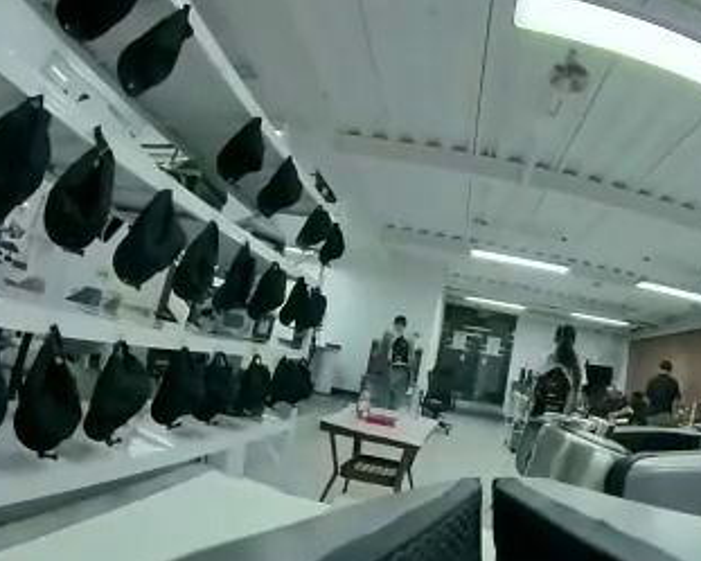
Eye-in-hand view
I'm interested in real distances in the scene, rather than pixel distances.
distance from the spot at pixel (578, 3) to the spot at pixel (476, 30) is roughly 2.5 feet
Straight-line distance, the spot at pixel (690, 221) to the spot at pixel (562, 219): 4.3 feet.
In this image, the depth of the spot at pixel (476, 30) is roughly 5.3 feet.
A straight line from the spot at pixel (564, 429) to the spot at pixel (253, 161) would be 4.3 feet long.
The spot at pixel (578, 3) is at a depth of 3.0 feet.
